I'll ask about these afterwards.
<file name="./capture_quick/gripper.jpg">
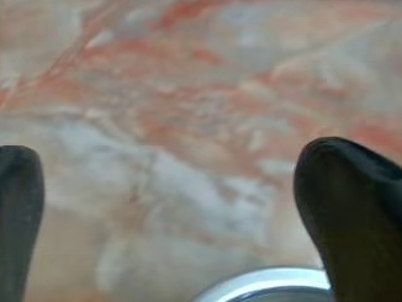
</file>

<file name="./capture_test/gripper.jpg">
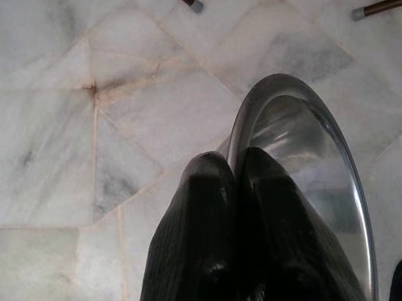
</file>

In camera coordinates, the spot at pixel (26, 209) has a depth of 73.3 cm.
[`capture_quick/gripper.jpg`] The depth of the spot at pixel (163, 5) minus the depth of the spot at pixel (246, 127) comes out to 10.4 cm.
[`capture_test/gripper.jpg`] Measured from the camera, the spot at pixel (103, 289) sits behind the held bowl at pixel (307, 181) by 50.2 cm.
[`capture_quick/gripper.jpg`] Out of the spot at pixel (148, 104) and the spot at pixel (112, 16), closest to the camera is the spot at pixel (148, 104).
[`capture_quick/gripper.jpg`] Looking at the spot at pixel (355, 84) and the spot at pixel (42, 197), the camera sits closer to the spot at pixel (42, 197).
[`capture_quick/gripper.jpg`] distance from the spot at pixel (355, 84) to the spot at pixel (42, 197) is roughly 32.7 cm
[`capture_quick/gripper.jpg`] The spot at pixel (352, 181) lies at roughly 8.8 cm from the camera.
